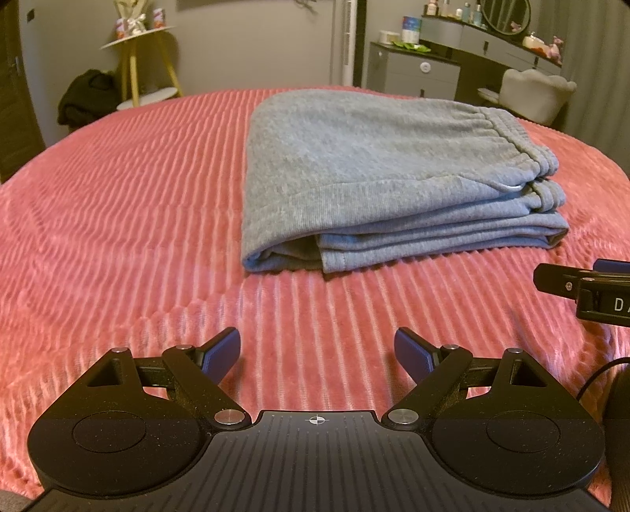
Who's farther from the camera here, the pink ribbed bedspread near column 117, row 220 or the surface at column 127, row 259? pink ribbed bedspread near column 117, row 220
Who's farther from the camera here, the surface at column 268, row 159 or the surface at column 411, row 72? surface at column 411, row 72
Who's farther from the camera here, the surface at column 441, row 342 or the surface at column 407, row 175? surface at column 407, row 175
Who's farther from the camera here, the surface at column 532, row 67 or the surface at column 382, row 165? surface at column 532, row 67
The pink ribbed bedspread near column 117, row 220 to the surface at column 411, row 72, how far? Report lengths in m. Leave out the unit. 1.428
